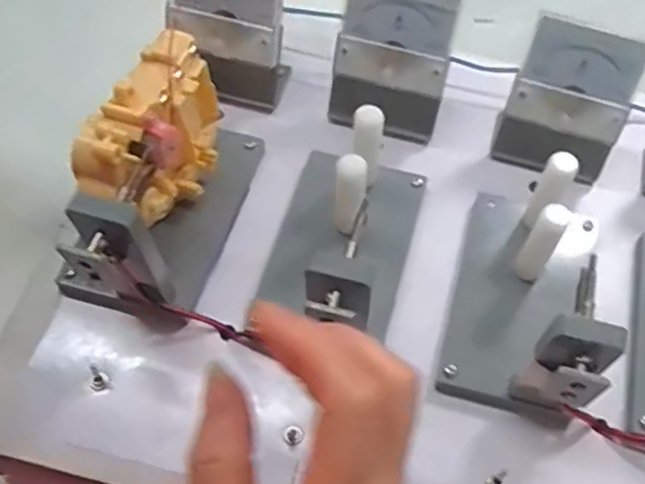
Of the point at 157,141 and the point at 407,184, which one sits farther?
the point at 407,184

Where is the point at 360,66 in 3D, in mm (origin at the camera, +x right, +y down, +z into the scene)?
(22, -96, 363)

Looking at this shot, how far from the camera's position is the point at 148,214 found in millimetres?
298

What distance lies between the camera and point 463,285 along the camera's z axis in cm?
32.8

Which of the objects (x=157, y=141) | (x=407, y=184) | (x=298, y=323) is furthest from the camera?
(x=407, y=184)

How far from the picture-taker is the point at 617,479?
278 millimetres

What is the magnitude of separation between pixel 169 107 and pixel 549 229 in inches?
7.26

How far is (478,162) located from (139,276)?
0.206 meters

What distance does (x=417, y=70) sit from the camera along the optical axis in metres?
0.359

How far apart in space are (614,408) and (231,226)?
8.70 inches

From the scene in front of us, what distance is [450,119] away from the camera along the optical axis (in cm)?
39.2

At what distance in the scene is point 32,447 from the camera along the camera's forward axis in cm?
28.8

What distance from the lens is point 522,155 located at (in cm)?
36.8

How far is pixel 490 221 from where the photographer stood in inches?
13.81

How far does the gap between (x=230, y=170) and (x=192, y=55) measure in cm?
6.7

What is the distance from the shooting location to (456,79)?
1.292ft

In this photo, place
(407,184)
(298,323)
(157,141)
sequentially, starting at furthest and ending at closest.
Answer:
1. (407,184)
2. (157,141)
3. (298,323)

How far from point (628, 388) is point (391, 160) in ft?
0.592

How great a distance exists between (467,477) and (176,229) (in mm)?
195

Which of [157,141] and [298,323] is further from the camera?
[157,141]

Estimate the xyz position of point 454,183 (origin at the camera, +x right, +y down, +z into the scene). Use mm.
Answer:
(78, -33, 371)

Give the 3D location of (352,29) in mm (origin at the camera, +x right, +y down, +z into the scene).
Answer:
(18, -115, 364)
